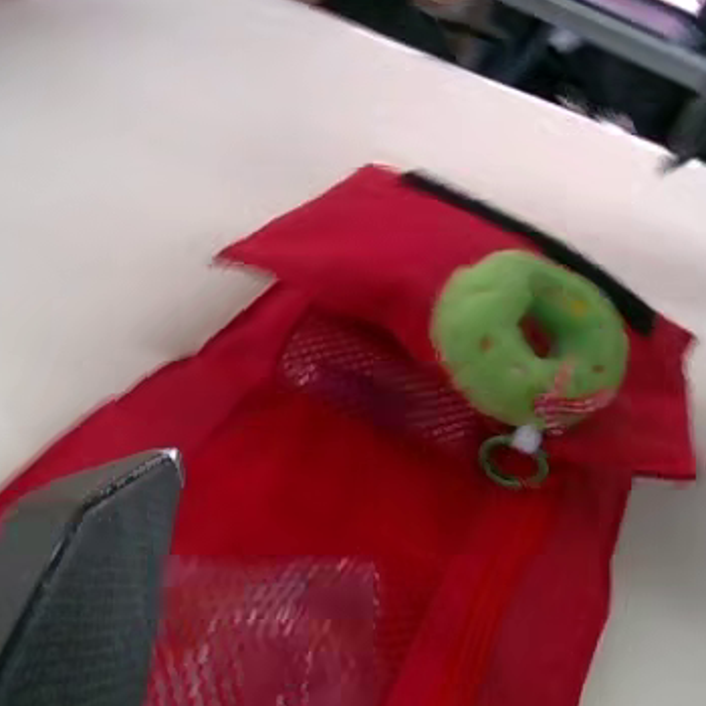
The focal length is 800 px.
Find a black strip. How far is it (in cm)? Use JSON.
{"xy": [636, 311], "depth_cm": 29.4}
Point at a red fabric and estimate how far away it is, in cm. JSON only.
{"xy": [354, 251], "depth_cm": 27.5}
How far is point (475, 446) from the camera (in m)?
0.29
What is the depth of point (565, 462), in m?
0.30
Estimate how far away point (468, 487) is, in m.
0.28
